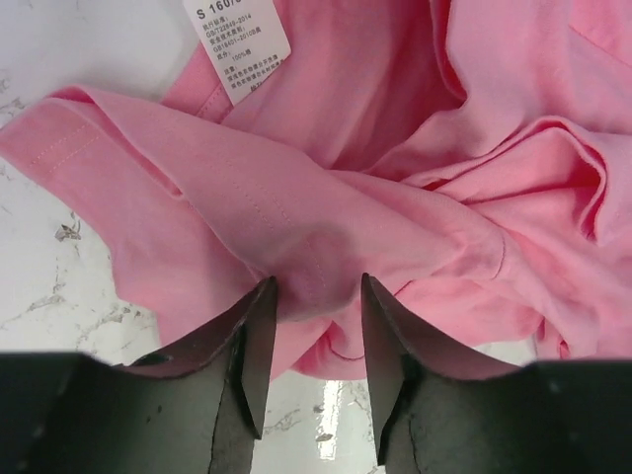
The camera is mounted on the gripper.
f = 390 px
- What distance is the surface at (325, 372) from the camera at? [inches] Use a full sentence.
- The surface at (325, 372) has a depth from the camera of 7.8 inches.
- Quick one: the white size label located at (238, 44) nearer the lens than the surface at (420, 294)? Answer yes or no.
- yes
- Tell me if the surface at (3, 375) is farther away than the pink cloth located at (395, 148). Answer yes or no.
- no
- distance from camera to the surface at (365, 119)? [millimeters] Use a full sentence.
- Measured from the camera, the surface at (365, 119) is 165 millimeters away.
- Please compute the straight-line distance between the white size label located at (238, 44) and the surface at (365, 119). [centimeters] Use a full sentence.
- The distance separating the white size label located at (238, 44) and the surface at (365, 119) is roughly 6.0 centimeters.
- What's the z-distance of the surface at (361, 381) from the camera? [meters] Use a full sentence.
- In this image, the depth of the surface at (361, 381) is roughly 0.234 meters.
